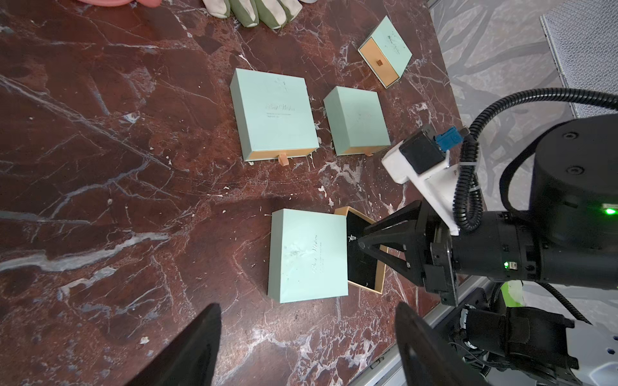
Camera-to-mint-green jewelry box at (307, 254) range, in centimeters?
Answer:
About 24.7 cm
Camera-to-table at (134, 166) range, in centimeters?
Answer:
About 20.9 cm
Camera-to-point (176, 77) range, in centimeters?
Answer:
About 24.3 cm
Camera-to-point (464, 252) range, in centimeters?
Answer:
About 19.6 cm
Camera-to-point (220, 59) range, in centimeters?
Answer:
About 27.3 cm
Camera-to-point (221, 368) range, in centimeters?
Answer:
About 21.5 cm
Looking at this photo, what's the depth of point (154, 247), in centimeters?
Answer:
About 20.6 cm
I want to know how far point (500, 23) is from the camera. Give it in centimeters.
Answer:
About 55.9 cm
